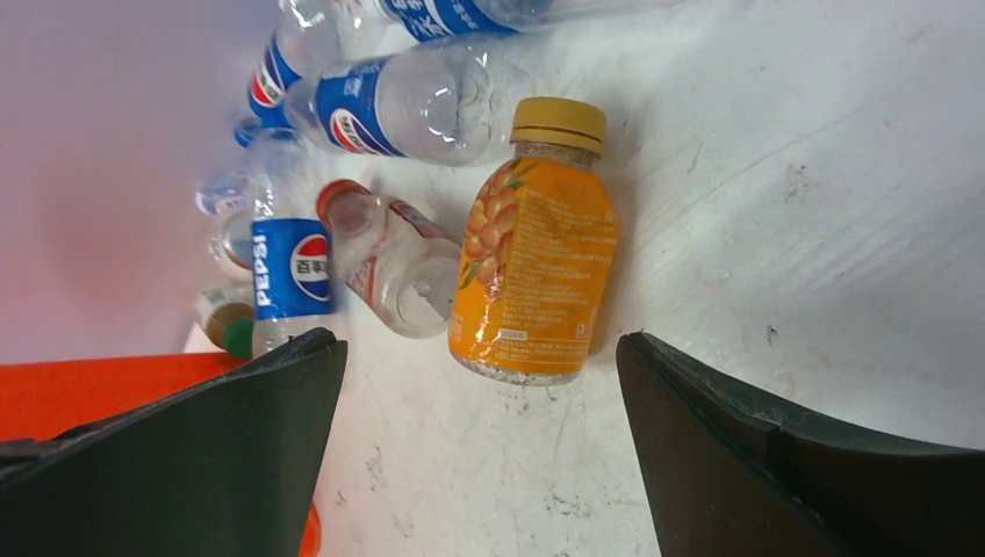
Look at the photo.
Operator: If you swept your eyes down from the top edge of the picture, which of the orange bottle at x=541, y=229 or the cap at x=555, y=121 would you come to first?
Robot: The cap
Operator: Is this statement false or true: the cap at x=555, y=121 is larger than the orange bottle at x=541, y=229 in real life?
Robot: False
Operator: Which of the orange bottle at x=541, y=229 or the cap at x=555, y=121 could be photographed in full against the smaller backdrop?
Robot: The cap
